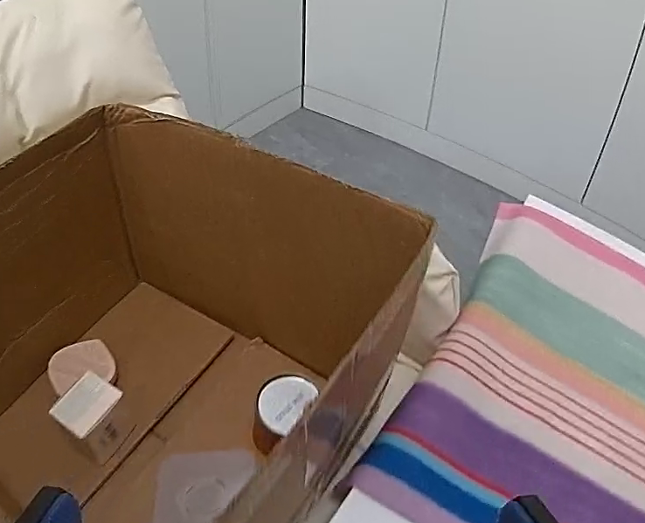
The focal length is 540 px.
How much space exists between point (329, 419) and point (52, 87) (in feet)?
1.506

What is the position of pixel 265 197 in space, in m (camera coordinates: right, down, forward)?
(-0.041, -0.046, 0.387)

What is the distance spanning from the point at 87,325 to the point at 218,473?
0.751 ft

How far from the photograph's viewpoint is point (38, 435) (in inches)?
16.39

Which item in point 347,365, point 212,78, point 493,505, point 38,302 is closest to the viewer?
point 347,365

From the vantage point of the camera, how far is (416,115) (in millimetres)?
1458

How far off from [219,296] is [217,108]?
39.54 inches

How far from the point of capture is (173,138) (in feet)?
1.318

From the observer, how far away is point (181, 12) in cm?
110.9

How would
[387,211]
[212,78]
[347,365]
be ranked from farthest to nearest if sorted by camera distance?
[212,78], [387,211], [347,365]

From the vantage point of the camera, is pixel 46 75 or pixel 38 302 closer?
pixel 38 302

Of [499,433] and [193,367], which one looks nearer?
[499,433]

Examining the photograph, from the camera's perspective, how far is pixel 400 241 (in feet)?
1.126

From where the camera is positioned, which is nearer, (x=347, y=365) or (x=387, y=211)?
(x=347, y=365)

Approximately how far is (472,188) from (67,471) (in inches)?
49.26

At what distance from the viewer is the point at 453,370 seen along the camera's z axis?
445mm

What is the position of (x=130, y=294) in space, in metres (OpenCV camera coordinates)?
(-0.201, 0.031, 0.543)

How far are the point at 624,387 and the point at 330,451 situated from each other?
1.023 feet

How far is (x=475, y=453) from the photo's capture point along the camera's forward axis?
39.5 cm

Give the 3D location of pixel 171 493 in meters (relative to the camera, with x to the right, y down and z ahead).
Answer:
(-0.112, 0.171, 0.362)

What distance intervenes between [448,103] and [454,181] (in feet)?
0.697

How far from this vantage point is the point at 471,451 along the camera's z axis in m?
0.395

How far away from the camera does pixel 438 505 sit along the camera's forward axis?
14.31 inches
